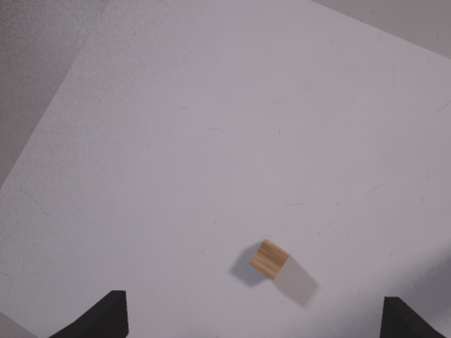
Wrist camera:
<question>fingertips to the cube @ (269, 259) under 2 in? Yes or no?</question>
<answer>No</answer>
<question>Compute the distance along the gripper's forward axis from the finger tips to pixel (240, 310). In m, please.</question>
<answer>0.118 m</answer>
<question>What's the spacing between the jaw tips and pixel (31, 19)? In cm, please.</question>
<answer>38.3 cm</answer>
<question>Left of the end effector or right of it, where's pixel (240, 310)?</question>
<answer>Left</answer>
